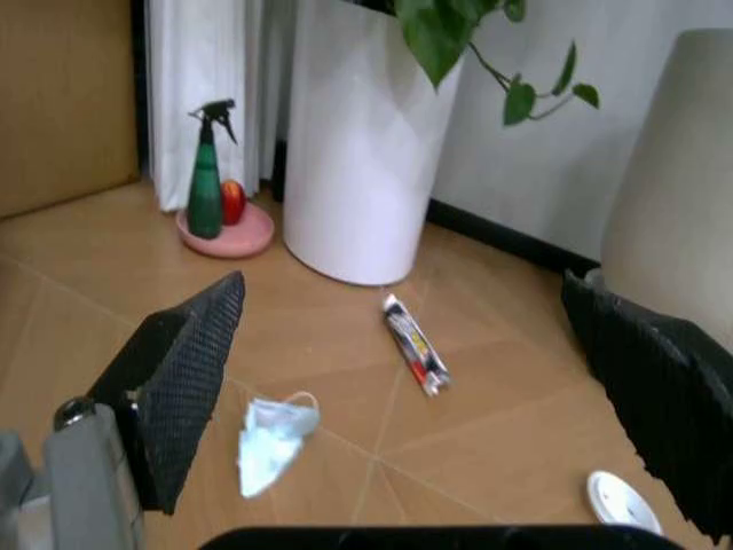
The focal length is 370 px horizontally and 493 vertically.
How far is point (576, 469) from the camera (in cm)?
57.9
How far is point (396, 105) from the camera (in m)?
0.703
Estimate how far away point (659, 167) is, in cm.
68.3
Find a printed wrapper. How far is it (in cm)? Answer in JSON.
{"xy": [415, 346], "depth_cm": 67.1}
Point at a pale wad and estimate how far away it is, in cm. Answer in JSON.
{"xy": [275, 434], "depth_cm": 47.5}
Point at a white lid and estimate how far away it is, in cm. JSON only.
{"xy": [620, 501], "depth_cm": 53.1}
